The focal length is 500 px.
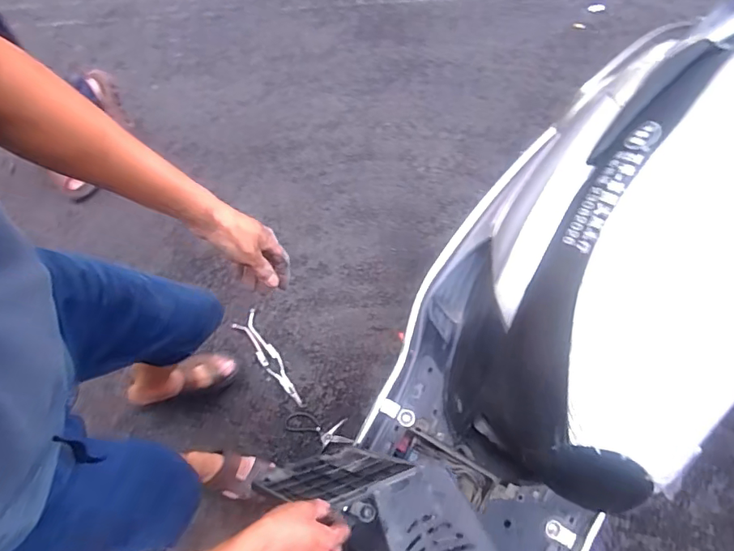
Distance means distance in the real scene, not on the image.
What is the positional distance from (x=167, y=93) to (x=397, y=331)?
1.18m

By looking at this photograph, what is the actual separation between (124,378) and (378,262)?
2.538ft

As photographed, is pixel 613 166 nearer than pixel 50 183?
Yes

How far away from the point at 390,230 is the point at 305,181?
30.7cm

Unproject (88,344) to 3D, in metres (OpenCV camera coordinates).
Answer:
(-0.374, 0.093, 0.665)

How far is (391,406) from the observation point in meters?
0.96

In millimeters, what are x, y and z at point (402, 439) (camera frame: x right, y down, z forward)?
(69, 322, 971)

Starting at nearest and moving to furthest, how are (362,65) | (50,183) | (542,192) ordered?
1. (542,192)
2. (50,183)
3. (362,65)

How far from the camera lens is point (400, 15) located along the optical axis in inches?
68.72

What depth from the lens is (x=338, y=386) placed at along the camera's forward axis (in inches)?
51.28

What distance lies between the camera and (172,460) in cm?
75.6

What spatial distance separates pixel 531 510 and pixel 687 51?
2.742ft

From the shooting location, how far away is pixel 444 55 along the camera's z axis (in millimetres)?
1704

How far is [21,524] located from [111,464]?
0.18 m

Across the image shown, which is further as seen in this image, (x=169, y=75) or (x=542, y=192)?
(x=169, y=75)

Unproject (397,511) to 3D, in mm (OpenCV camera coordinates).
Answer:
(43, 337, 707)

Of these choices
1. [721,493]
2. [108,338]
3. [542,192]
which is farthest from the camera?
[721,493]

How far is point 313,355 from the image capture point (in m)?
1.34

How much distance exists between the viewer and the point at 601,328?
2.192ft

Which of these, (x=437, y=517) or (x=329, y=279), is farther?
(x=329, y=279)

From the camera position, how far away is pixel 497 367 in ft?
2.73

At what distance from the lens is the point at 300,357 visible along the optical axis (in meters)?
1.33

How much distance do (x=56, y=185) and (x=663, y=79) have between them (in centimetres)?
156.4
